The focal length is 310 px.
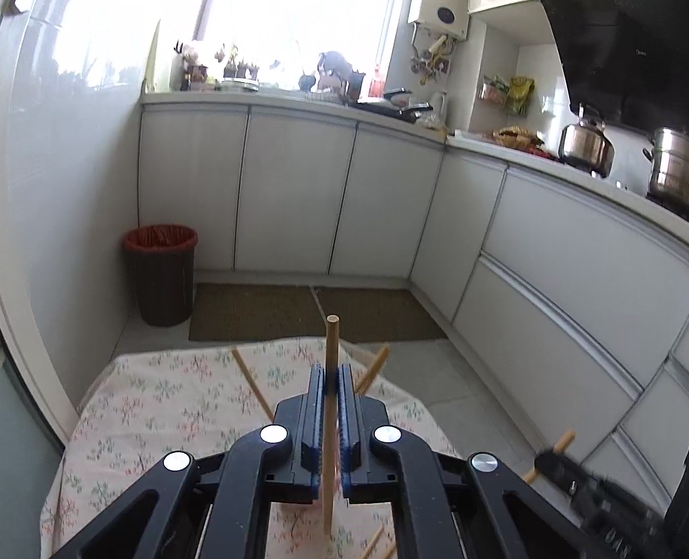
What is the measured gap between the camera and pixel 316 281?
136.4 cm

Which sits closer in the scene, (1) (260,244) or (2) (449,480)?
(2) (449,480)

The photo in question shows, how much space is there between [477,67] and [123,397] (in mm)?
1939

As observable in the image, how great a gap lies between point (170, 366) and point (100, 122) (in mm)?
650

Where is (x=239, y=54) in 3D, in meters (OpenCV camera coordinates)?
(-0.538, -1.207, 1.256)

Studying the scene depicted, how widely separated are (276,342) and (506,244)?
0.77 meters

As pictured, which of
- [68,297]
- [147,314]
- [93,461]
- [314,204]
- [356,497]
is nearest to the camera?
[356,497]

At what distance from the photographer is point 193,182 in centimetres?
98.9

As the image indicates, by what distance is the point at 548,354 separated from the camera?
72.1 centimetres

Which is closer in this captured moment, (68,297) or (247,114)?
(68,297)

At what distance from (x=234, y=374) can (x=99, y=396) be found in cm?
25.1

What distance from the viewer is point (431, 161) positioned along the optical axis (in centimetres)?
121.2

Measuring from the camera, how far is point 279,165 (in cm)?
106.1

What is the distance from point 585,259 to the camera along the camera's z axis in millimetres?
619

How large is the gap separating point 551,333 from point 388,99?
3.930ft

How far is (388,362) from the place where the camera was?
1.03 meters

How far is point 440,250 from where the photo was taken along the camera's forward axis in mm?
1249

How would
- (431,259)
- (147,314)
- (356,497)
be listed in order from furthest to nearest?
1. (431,259)
2. (147,314)
3. (356,497)

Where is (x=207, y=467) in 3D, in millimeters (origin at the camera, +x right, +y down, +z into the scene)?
(-36, 49, 65)

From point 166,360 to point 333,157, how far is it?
91.0 cm

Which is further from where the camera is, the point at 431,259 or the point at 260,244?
the point at 431,259

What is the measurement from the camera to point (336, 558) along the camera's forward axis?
0.26m

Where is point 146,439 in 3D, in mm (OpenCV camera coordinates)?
(-287, 228, 338)
